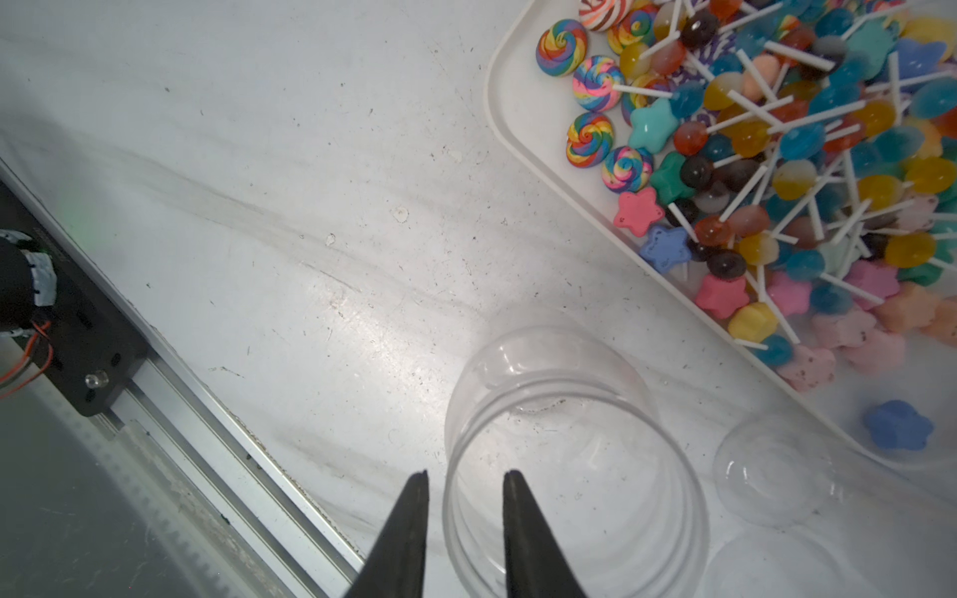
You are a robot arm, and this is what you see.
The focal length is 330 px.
From the camera's perspective on the wrist, up or down to point at the tray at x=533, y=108?
Options: down | up
up
Left or right: which way must the jaws travel to line up with the tray?
Options: right | left
right
The tray — how far ahead of the fingertips along the approach axis?
Options: 6.0 inches | 3.8 inches
6.0 inches
